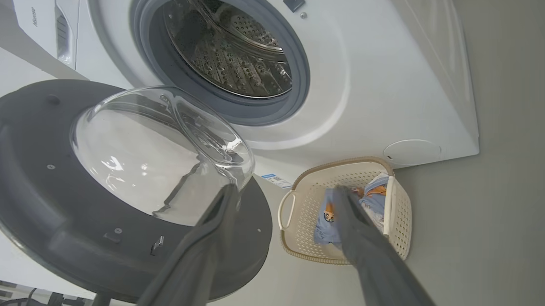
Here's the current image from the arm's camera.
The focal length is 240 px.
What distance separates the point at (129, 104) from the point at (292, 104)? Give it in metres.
0.289m.

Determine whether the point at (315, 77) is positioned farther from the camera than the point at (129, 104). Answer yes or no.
Yes.

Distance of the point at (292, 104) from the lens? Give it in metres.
0.505m.

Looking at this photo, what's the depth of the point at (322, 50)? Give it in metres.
0.381m.

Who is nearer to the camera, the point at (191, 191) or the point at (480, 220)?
The point at (191, 191).

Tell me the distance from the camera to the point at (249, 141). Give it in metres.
0.670m.

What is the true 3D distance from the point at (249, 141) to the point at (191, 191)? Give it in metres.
0.339m.

